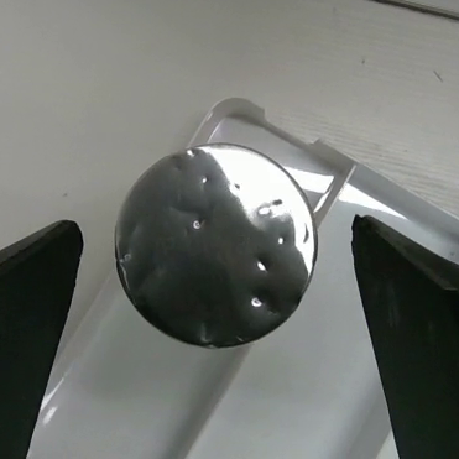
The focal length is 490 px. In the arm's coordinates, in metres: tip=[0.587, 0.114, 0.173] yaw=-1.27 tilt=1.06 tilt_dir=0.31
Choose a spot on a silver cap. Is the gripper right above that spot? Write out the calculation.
Silver cap: pixel (214, 243)
Spot straight below the gripper: (215, 228)
Offset right in the picture ≈ 0.001 m
Offset up in the picture ≈ -0.004 m
Picture right, in the arm's axes = (cos(yaw), sin(yaw)) = (cos(-1.27), sin(-1.27)) = (0.296, -0.955)
Picture up, in the arm's axes = (-sin(yaw), cos(yaw)) = (0.955, 0.296)
Move = offset right × picture right + offset up × picture up = 0.001 × (0.296, -0.955) + (-0.004) × (0.955, 0.296) = (-0.004, -0.002) m
Goal = tip + move = (0.587, 0.114) + (-0.004, -0.002) = (0.583, 0.112) m
Distance to move = √((-0.004)² + (-0.002)²) = 0.004 m
Lined up (within 0.02 m)? 0.004 < 0.02, so yes
